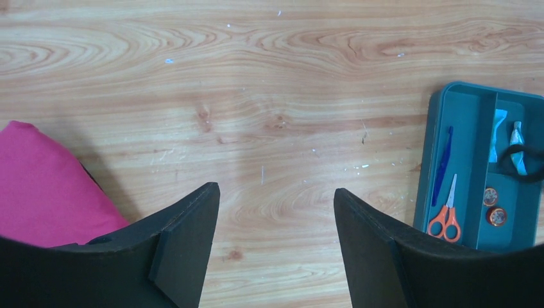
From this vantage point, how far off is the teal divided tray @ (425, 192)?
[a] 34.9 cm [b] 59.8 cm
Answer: [a]
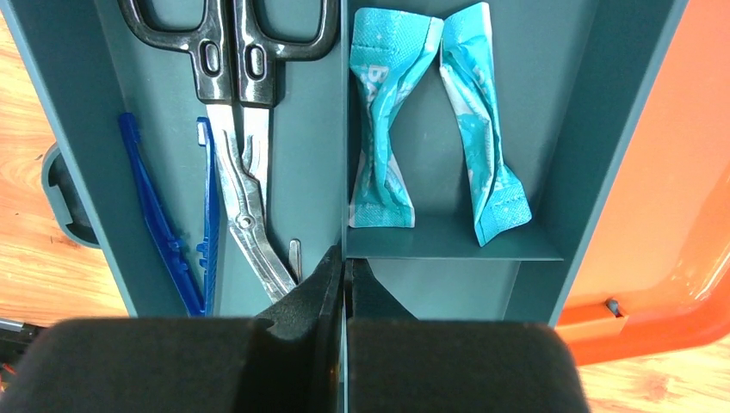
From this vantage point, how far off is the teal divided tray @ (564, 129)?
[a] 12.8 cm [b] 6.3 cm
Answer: [a]
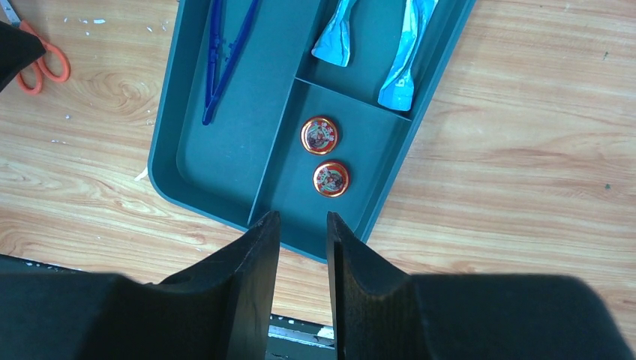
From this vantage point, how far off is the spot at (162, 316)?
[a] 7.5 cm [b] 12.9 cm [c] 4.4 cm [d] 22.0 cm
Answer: [c]
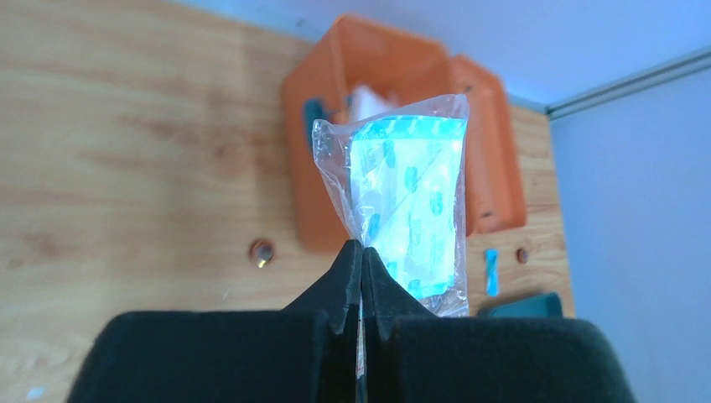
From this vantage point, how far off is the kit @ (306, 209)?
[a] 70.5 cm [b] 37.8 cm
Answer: [b]
